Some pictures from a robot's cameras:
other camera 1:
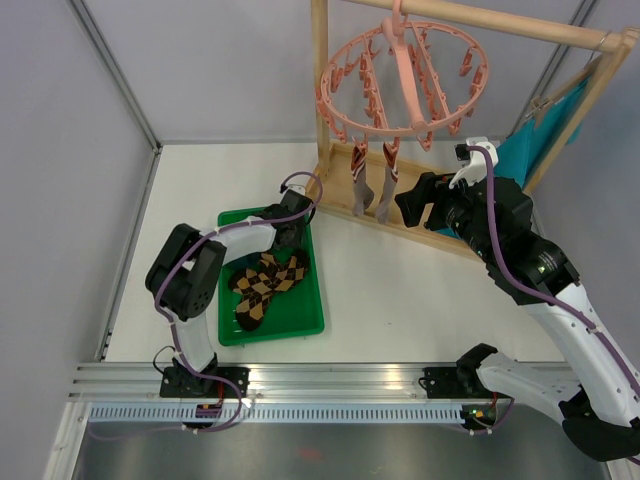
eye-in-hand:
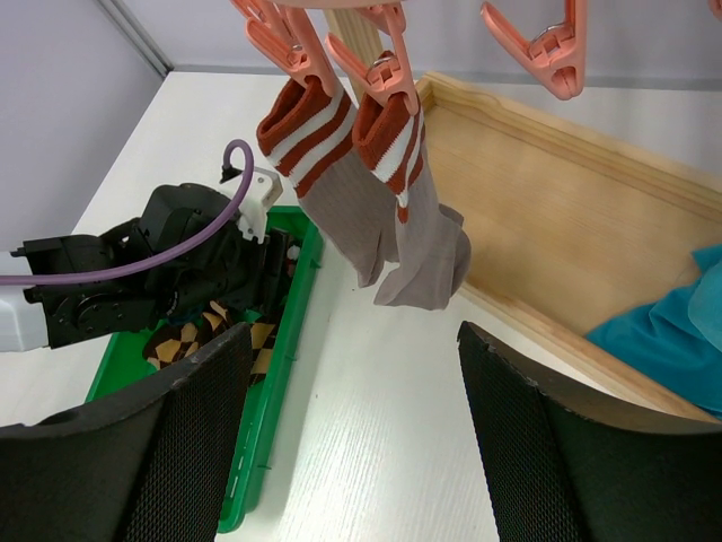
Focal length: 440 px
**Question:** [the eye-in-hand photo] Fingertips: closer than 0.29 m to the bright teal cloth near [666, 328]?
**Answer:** Nope.

